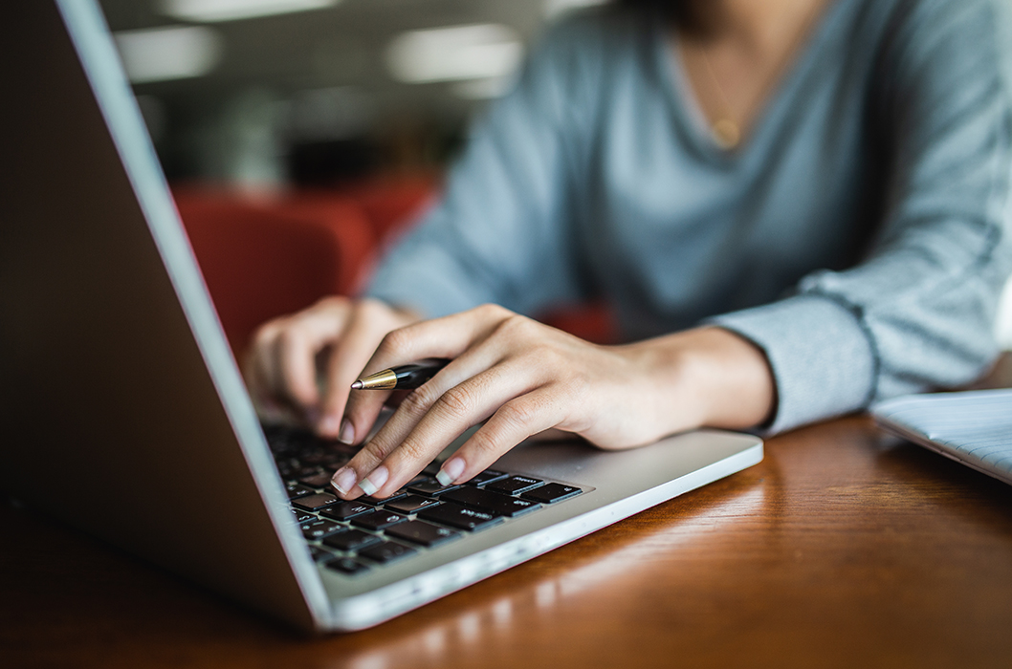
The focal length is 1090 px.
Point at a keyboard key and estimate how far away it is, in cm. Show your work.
Position in the image: (490, 501)
Endpoints: (443, 493), (539, 507)
Apparent size = sqrt((539 - 443)^2 + (507 - 493)^2) = 97 px
Actual size: about 3.8 cm
Distance from the camera = focal length * actual size / apparent size = 1090 * 3.8 / 97 = 42.7 cm
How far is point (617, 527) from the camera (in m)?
0.43
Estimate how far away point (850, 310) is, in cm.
57.2
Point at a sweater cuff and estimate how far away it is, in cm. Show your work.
Position in the image: (809, 356)
Endpoints: (755, 307), (865, 406)
Apparent size = sqrt((865 - 755)^2 + (406 - 307)^2) = 148 px
Actual size: about 7.5 cm
Distance from the camera = focal length * actual size / apparent size = 1090 * 7.5 / 148 = 55.2 cm
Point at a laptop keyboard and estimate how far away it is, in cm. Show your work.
Position in the image: (395, 514)
Endpoints: (289, 499), (580, 493)
Apparent size = sqrt((580 - 289)^2 + (499 - 493)^2) = 291 px
Actual size: about 11.3 cm
Distance from the camera = focal length * actual size / apparent size = 1090 * 11.3 / 291 = 42.3 cm
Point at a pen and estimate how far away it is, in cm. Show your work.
Position in the image: (402, 376)
Endpoints: (351, 388), (449, 362)
Apparent size = sqrt((449 - 351)^2 + (388 - 362)^2) = 101 px
Actual size: about 4.5 cm
Distance from the camera = focal length * actual size / apparent size = 1090 * 4.5 / 101 = 48.6 cm
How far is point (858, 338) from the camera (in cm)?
56.3
